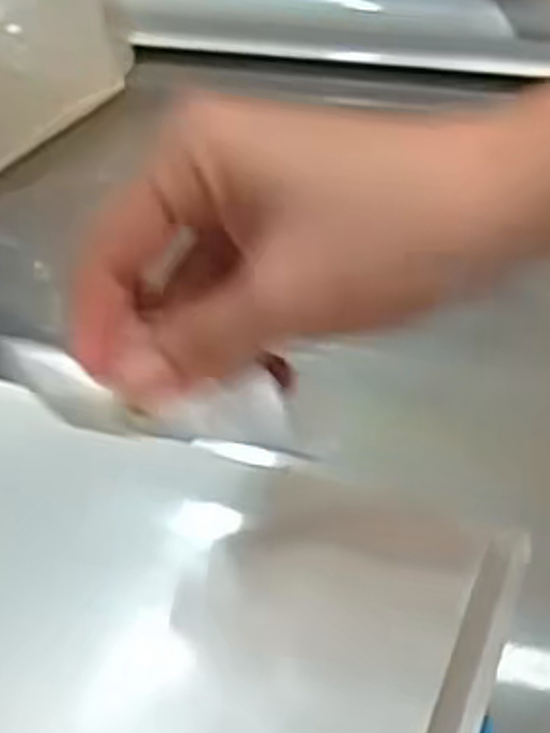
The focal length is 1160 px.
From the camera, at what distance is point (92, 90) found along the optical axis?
0.67 metres

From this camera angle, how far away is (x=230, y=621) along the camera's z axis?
347 millimetres

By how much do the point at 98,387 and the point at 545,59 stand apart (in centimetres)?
45.8

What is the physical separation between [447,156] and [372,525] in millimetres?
139

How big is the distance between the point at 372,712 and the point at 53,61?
443 millimetres

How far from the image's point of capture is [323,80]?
700 mm

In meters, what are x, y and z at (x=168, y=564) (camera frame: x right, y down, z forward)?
(-0.032, 0.061, 0.362)

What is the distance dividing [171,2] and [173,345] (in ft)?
1.55

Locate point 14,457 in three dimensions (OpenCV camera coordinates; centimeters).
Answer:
(-8.5, 3.1, 39.7)

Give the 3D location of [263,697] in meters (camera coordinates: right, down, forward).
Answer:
(-0.003, 0.095, 0.336)

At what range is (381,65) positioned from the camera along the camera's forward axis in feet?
2.27

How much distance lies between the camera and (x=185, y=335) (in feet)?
0.94

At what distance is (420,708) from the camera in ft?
1.07

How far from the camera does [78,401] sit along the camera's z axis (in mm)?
289

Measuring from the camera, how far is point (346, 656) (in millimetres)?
339

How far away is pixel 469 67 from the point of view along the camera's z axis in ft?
2.22
